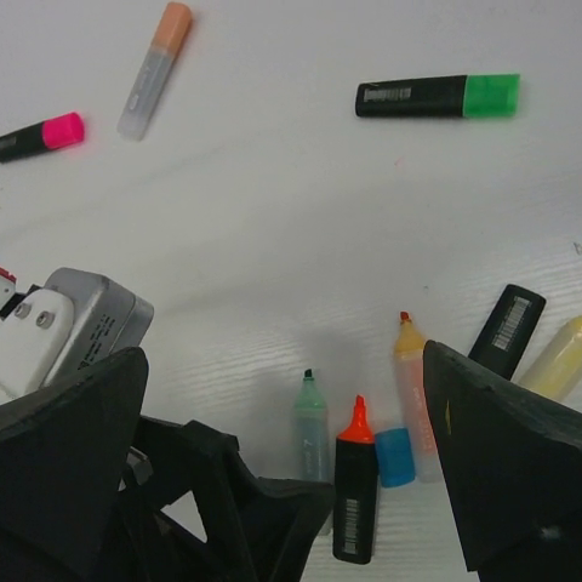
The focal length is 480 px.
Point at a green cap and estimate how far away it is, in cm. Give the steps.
Position in the image: (491, 95)
Endpoints: (464, 96), (518, 96)
Size in pixels = 518 - 464 = 54 px
True size ≈ 3.2 cm
Depth = focal length × true size / size in pixels = 480 × 3.2 / 54 = 28.4 cm
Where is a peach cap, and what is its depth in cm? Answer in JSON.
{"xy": [171, 24], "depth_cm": 39.1}
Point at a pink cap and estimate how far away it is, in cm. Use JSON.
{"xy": [63, 129], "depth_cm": 41.4}
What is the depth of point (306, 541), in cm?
22.8
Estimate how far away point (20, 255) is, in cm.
43.0
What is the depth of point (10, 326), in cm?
15.6
